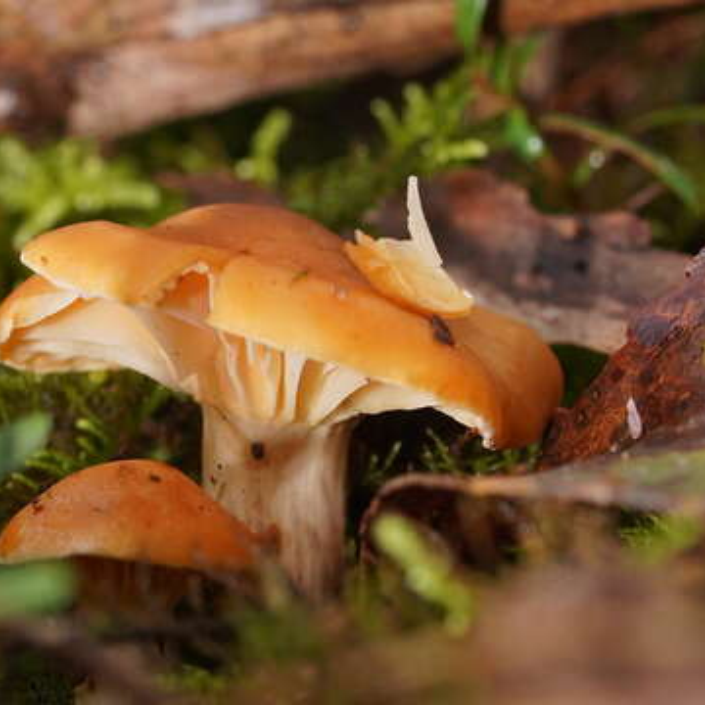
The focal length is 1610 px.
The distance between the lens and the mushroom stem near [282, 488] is 5.7 inches.
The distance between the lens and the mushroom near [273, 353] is 5.4 inches.
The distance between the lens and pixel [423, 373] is 4.9 inches.
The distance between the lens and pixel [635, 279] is 6.9 inches.
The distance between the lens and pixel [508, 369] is 5.5 inches.
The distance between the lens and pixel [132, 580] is 5.3 inches.
